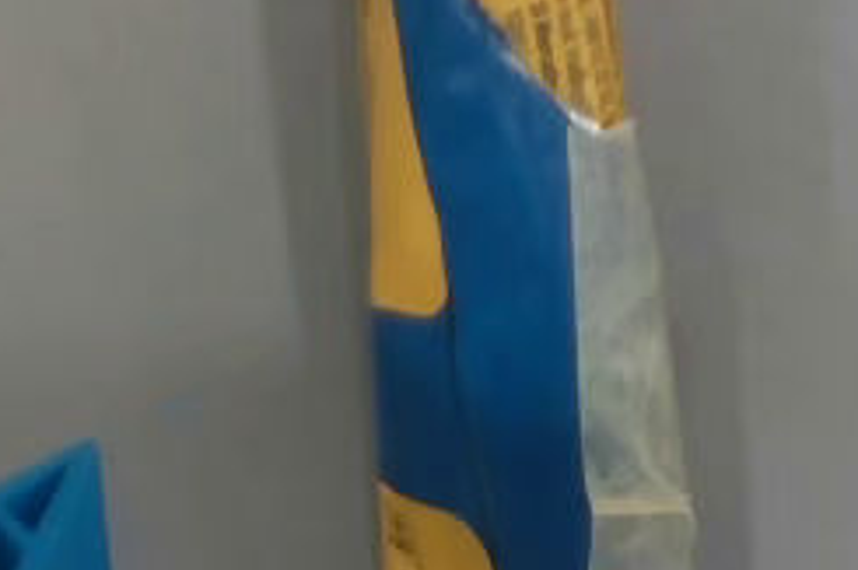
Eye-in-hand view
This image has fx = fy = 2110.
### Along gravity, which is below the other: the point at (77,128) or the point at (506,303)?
point at (77,128)

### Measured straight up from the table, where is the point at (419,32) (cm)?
3

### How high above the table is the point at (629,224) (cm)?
3

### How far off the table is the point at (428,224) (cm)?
3

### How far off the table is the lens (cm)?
23

